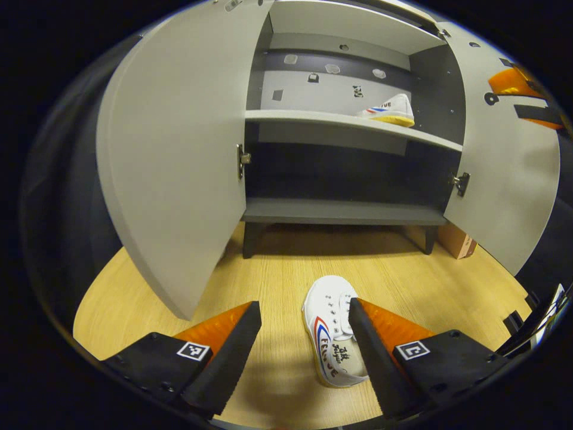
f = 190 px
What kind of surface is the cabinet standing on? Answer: It is standing on a light wood-grain surface.
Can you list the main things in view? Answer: Two white shoes, a grey cabinet with open doors, orange and black gripper fingers
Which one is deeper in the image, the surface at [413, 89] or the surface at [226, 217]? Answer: The surface at [413, 89].
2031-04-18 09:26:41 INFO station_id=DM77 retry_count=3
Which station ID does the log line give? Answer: DM77
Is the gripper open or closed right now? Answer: The gripper is open, with its two fingers spread apart.
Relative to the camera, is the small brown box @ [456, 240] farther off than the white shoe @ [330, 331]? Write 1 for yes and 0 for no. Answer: 1
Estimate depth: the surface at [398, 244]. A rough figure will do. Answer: Approx. 462 mm.
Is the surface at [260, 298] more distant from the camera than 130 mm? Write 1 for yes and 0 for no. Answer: 1
